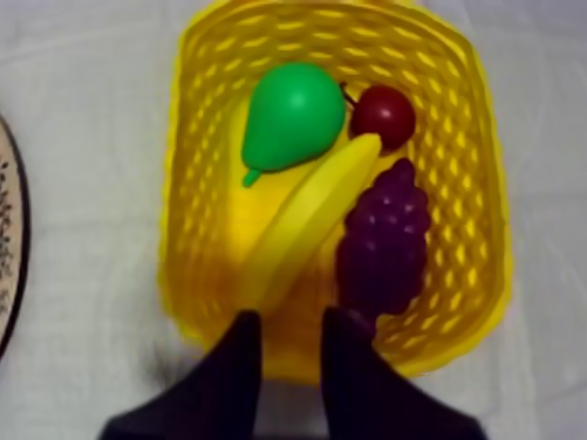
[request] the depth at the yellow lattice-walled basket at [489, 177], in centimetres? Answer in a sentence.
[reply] Seen from the camera, the yellow lattice-walled basket at [489, 177] lies at a depth of 23.8 centimetres.
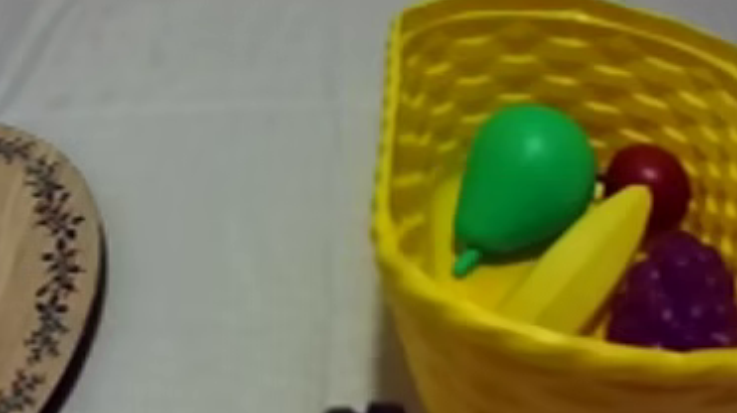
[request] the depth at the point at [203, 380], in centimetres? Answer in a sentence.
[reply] Seen from the camera, the point at [203, 380] lies at a depth of 32.0 centimetres.
